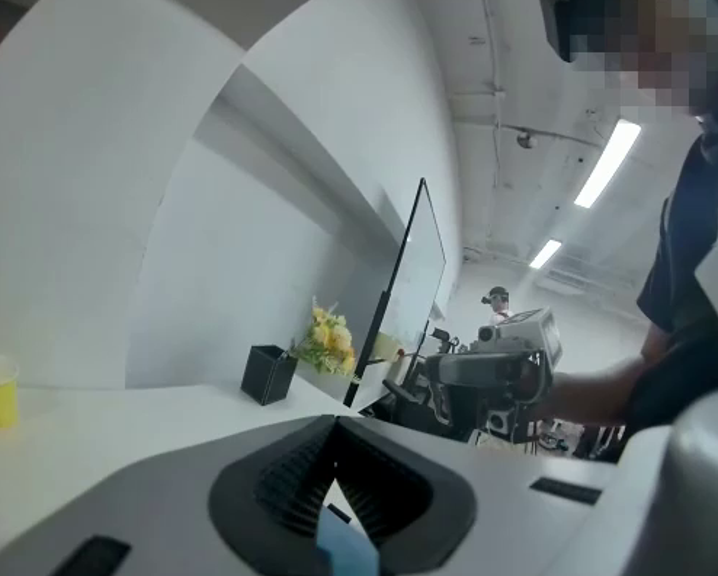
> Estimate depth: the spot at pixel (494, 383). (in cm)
Close to 17.3 centimeters.
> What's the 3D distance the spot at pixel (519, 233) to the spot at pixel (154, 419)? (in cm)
roughly 490.8 centimeters
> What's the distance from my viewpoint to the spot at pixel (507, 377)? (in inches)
Approximately 6.9 inches.
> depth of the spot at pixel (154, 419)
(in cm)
The spot at pixel (154, 419) sits about 23.0 centimeters away.
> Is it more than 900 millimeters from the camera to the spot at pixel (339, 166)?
No.
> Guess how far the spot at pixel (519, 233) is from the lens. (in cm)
Depth: 363.4 centimeters.
